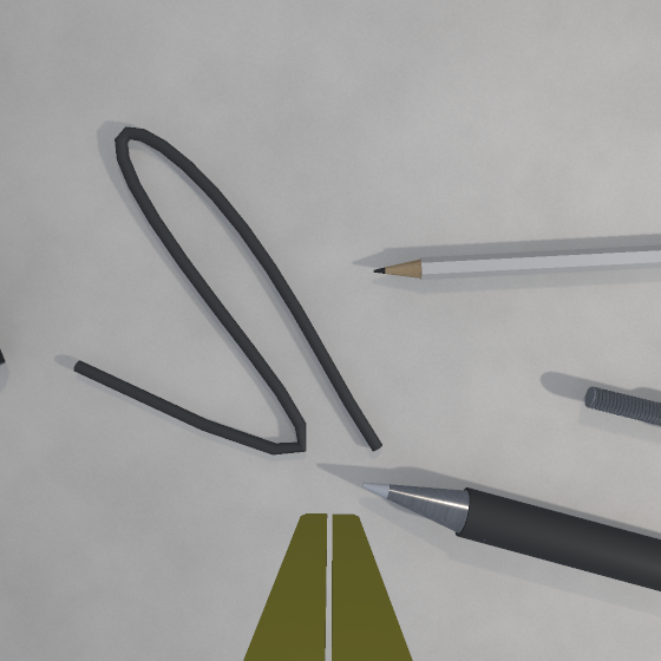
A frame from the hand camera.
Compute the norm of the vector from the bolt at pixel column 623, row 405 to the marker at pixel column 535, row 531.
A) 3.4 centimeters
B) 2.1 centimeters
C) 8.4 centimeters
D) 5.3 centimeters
D) 5.3 centimeters
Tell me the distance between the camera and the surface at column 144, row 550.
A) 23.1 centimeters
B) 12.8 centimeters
A) 23.1 centimeters
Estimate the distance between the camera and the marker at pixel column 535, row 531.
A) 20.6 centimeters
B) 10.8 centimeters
A) 20.6 centimeters
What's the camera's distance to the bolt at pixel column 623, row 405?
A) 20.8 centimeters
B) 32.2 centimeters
A) 20.8 centimeters
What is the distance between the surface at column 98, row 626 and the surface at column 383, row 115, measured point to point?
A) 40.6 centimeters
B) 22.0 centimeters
B) 22.0 centimeters
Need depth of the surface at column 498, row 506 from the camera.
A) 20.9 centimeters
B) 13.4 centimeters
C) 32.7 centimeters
A) 20.9 centimeters
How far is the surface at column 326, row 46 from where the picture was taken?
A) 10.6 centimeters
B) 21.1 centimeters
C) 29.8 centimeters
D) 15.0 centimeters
B) 21.1 centimeters
